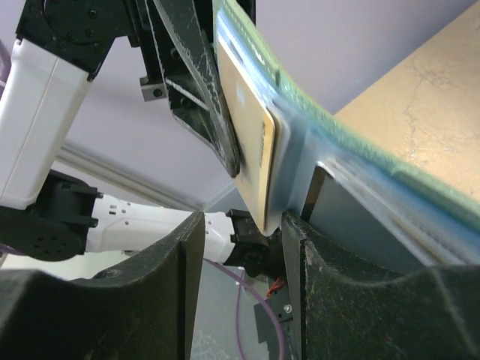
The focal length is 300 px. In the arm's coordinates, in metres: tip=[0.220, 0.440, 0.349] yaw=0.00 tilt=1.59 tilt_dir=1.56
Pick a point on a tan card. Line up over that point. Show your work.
Tan card: at (250, 142)
Spot straight below the gripper: (258, 223)
Gap right in the picture ≈ 0.033 m (as if seen from straight overhead; perspective puts the point's pixel left of the landing spot)
Gap up in the picture ≈ 0.007 m
Picture right, in the arm's axes = (cos(yaw), sin(yaw)) = (cos(0.00), sin(0.00)) = (1.000, 0.000)
Picture up, in the arm's axes = (-sin(yaw), cos(yaw)) = (0.000, 1.000)
Move = gap right × picture right + gap up × picture up = 0.033 × (1.000, 0.000) + 0.007 × (0.000, 1.000) = (0.033, 0.007) m
New position = tip + move = (0.220, 0.440) + (0.033, 0.007) = (0.253, 0.447) m
Distance to move = √(0.033² + 0.007²) = 0.034 m
Lined up before moving (within 0.02 m)? 0.034 ≥ 0.02, so no
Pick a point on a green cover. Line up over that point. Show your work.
Green cover: at (337, 127)
Spot straight below the gripper: (258, 223)
Gap right in the picture ≈ 0.070 m
Gap up in the picture ≈ -0.018 m (as if seen from straight overhead; perspective puts the point's pixel above the landing spot)
Picture right, in the arm's axes = (cos(yaw), sin(yaw)) = (cos(0.00), sin(0.00)) = (1.000, 0.000)
Picture up, in the arm's axes = (-sin(yaw), cos(yaw)) = (0.000, 1.000)
Move = gap right × picture right + gap up × picture up = 0.070 × (1.000, 0.000) + (-0.018) × (0.000, 1.000) = (0.070, -0.018) m
New position = tip + move = (0.220, 0.440) + (0.070, -0.018) = (0.290, 0.422) m
Distance to move = √(0.070² + (-0.018)²) = 0.072 m
Lined up before moving (within 0.02 m)? 0.072 ≥ 0.02, so no
